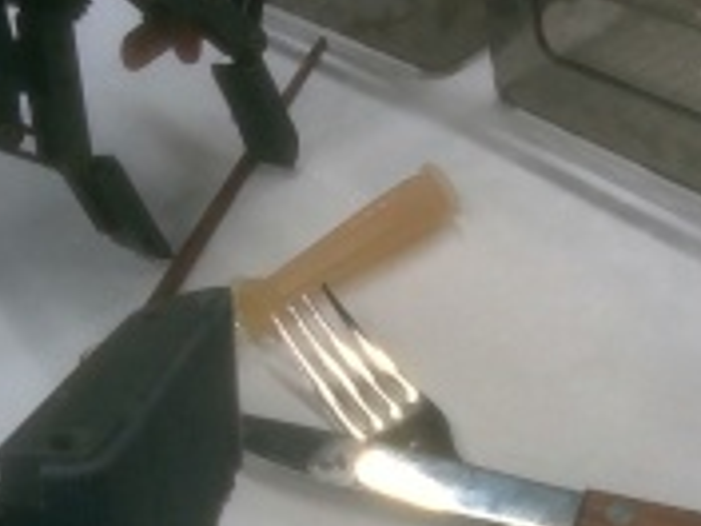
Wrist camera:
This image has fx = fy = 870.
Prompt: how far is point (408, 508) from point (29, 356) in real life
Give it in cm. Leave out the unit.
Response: 14.3

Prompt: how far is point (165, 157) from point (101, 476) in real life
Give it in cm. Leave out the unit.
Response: 30.8

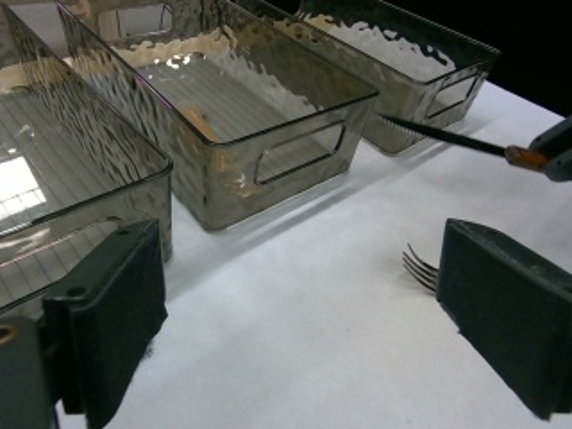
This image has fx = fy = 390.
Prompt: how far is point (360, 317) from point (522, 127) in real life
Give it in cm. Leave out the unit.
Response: 35.6

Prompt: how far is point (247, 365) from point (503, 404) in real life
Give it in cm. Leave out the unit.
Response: 14.3

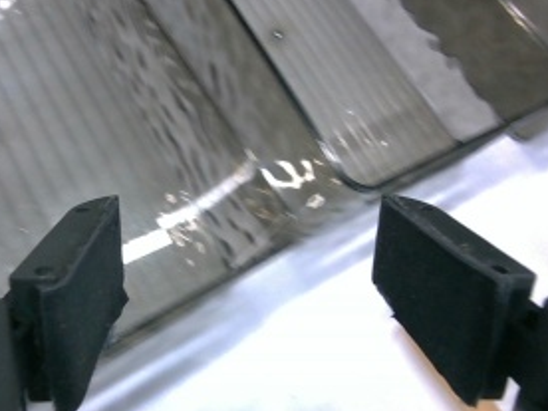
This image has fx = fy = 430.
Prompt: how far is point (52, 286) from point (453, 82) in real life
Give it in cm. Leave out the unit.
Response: 27.7

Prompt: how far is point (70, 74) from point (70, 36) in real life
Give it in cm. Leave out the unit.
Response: 2.7

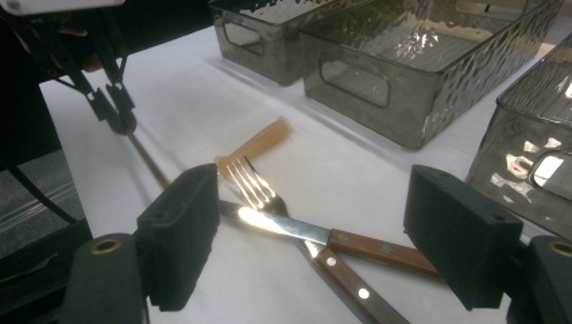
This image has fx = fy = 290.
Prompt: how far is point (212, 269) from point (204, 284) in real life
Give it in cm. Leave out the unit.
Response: 1.1

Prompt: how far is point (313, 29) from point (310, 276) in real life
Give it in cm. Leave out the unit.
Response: 24.5

